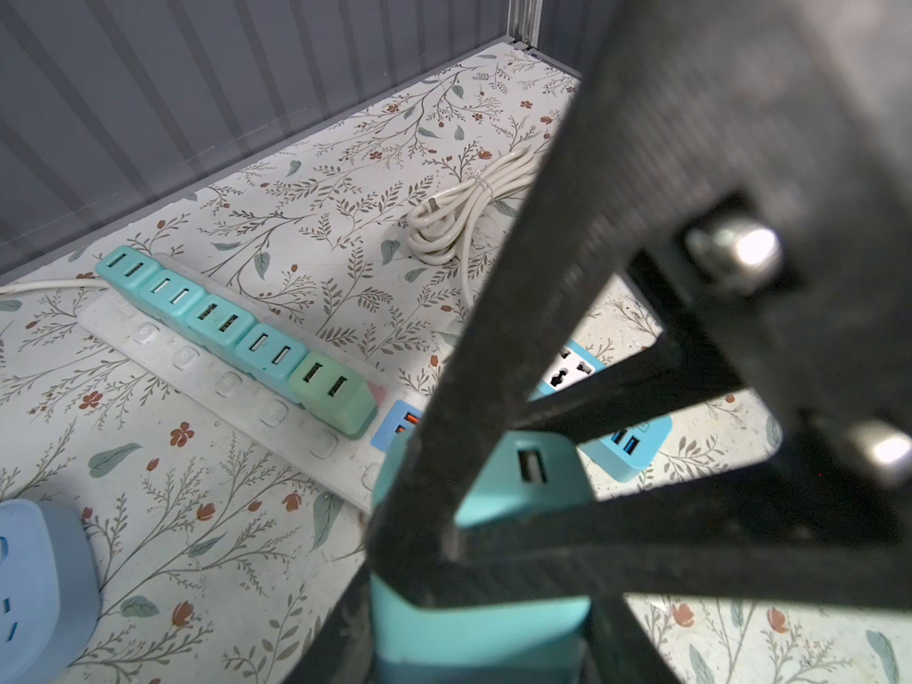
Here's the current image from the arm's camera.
[request] camera to the plug seen at <330, 388> distance pls
(in millimetres) Reply in plain English.
[reply] Approximately 221 millimeters.
[request] Which way is the white power strip seen at <342, 461> from the gripper, left or right? Reply in plain English.
[reply] Going by the photo, left.
[request] How close are the fingertips to the blue square socket block seen at <269, 352>, distance-wise? (in millimetres) Reply in plain English.
[reply] The blue square socket block seen at <269, 352> is 191 millimeters away.
[request] Robot self-check: advance 300 millimeters in gripper direction; still short of the white power strip seen at <342, 461>?
[reply] no
